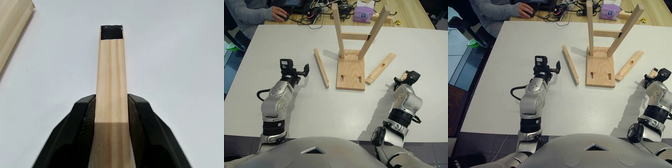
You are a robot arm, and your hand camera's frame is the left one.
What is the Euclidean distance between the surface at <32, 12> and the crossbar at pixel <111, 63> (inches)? 6 in
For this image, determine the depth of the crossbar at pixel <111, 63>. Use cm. 10 cm
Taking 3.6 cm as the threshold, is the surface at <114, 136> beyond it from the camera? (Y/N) Y
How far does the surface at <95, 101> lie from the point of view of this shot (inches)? 4 in
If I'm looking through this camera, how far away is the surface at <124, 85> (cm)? 9 cm
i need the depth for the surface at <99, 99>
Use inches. 4 in
